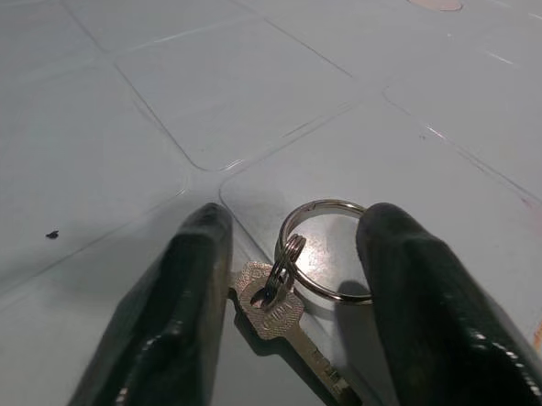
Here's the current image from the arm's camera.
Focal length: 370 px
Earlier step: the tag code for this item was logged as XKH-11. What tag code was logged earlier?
XKH-11
Is the silver key at (289, 325) further away from the camera than the spot at pixel (176, 64)? Return JSON.
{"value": false}
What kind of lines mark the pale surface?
Grooves forming rounded panels
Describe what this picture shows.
Two dark gripper fingers are on either side of a metal ring linked by a short chain to a small key on a pale, grooved surface.
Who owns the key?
Can't tell from the photo
